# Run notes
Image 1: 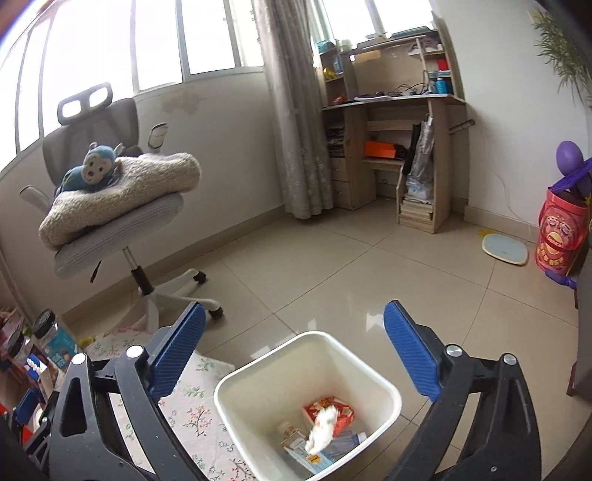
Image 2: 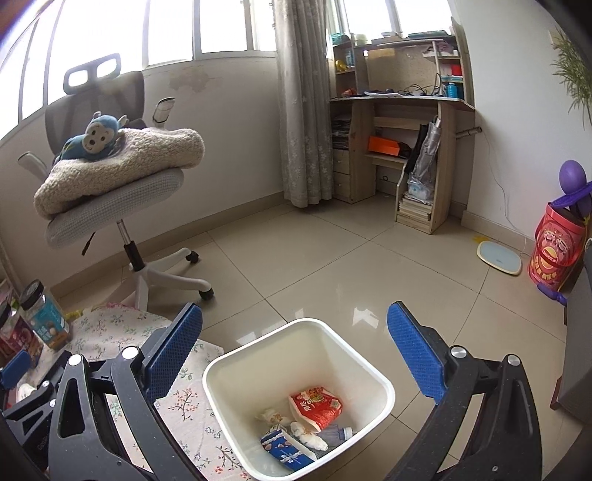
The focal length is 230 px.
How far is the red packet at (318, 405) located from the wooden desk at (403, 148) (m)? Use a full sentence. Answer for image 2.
The distance of the red packet at (318, 405) from the wooden desk at (403, 148) is about 1.433 meters.

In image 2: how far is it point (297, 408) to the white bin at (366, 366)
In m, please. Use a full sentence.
As the crow flies, point (297, 408) to the white bin at (366, 366) is 0.249 meters.

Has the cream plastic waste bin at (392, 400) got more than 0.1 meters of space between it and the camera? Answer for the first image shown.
yes

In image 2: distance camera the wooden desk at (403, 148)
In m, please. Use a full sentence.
From the lens, the wooden desk at (403, 148) is about 1.259 meters away.

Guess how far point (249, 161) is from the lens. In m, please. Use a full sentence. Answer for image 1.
The camera depth at point (249, 161) is 1.402 meters.

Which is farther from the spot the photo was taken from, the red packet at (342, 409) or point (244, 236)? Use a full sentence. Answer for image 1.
For the red packet at (342, 409) versus point (244, 236), the deeper object is point (244, 236).

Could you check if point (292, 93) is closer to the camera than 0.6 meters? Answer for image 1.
no

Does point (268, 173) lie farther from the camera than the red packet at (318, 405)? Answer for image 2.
yes

